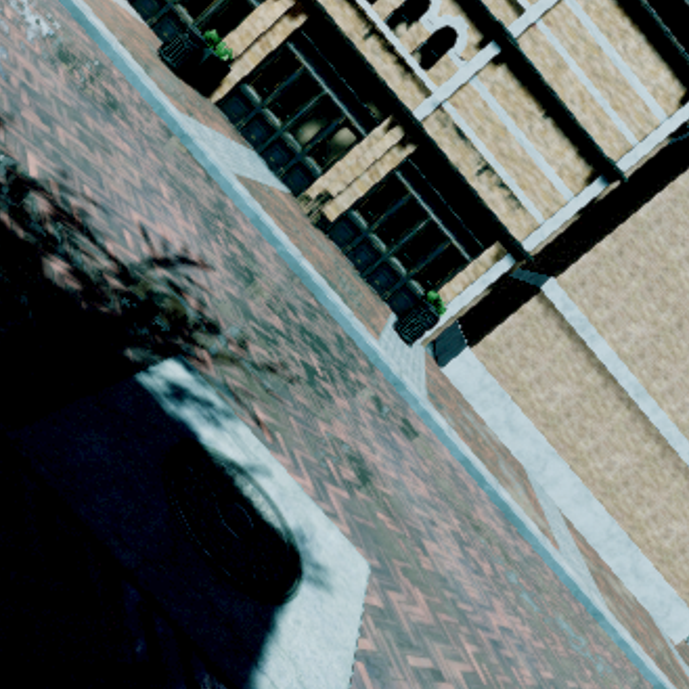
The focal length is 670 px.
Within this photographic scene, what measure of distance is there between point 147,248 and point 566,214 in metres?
11.9

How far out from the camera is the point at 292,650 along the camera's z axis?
11.3ft

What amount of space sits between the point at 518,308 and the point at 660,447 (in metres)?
4.97

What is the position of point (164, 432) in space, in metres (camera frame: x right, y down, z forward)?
(-1.01, 0.49, 3.95)

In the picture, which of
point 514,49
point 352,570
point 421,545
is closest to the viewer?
point 352,570

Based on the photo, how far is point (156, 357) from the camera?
4.56 m

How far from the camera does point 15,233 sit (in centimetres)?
420

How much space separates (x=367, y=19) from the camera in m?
15.4

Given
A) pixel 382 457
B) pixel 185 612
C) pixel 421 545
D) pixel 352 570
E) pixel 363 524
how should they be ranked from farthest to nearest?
pixel 382 457 > pixel 421 545 > pixel 363 524 > pixel 352 570 > pixel 185 612

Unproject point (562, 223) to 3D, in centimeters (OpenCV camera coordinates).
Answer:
(519, -291, 1538)

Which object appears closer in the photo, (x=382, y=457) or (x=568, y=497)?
(x=382, y=457)

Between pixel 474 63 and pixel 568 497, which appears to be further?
pixel 568 497

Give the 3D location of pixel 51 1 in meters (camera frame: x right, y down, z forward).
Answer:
(-4.11, -4.90, 9.80)

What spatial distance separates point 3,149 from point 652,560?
55.5ft

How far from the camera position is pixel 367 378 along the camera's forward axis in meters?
9.44

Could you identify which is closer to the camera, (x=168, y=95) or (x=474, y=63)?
(x=168, y=95)

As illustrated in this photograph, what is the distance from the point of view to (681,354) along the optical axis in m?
15.7

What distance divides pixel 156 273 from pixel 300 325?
116 inches

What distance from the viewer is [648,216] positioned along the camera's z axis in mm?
15298

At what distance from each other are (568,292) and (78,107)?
39.2 ft

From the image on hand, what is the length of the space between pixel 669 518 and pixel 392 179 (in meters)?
10.9

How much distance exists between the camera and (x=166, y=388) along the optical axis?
4343 mm

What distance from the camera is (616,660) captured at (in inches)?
388
